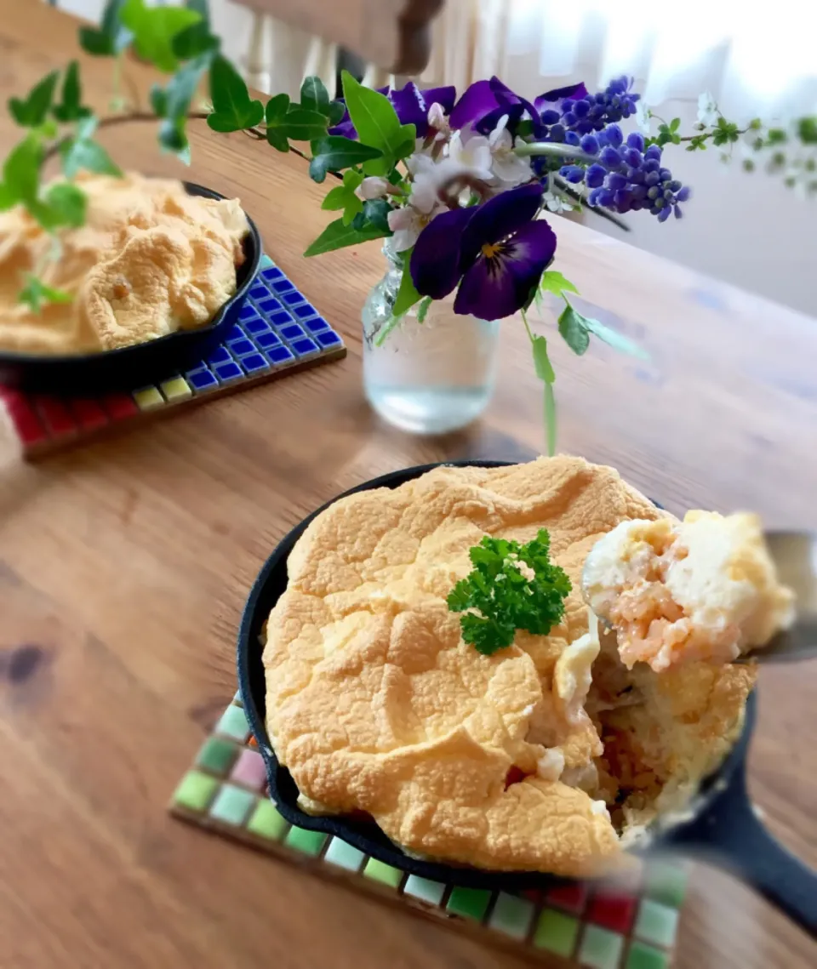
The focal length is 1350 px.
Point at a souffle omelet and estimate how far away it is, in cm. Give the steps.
Pixel: (469, 709)
Opposite edges: (291, 572), (690, 794)
Apparent size = √((690 - 291)² + (794 - 572)²) = 457 px
True size ≈ 15.3 cm
Depth = focal length · true size / apparent size = 1350 · 15.3 / 457 = 45.2 cm
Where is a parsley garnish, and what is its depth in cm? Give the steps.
Pixel: (509, 592)
Opposite edges: (462, 635), (550, 550)
Apparent size = √((550 - 462)² + (635 - 550)²) = 122 px
True size ≈ 4.1 cm
Depth = focal length · true size / apparent size = 1350 · 4.1 / 122 = 45.4 cm
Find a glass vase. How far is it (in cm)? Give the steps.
Pixel: (425, 361)
Opposite edges: (384, 246), (465, 424)
Apparent size = √((465 - 384)² + (424 - 246)²) = 196 px
True size ≈ 8.6 cm
Depth = focal length · true size / apparent size = 1350 · 8.6 / 196 = 59.2 cm
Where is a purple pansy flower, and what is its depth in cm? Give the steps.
Pixel: (486, 253)
Opposite edges: (418, 291), (545, 223)
Apparent size = √((545 - 418)² + (291 - 223)²) = 144 px
True size ≈ 5.0 cm
Depth = focal length · true size / apparent size = 1350 · 5.0 / 144 = 46.9 cm
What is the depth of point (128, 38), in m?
0.306
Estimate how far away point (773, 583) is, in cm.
39.4
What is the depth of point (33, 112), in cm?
31.5
